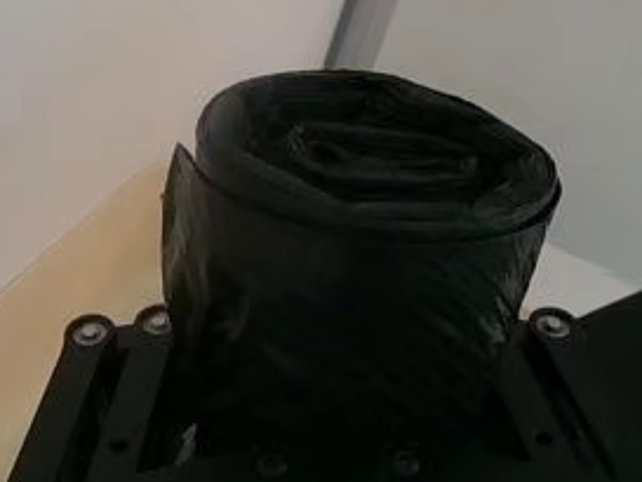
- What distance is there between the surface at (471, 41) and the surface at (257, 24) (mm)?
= 247
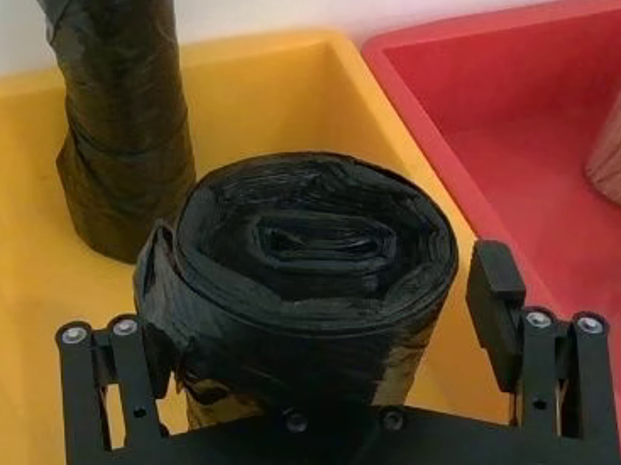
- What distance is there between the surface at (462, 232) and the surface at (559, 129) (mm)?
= 184
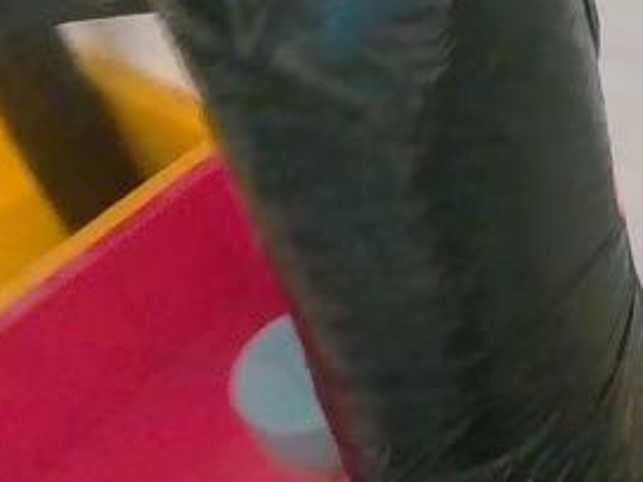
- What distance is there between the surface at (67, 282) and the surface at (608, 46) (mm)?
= 232
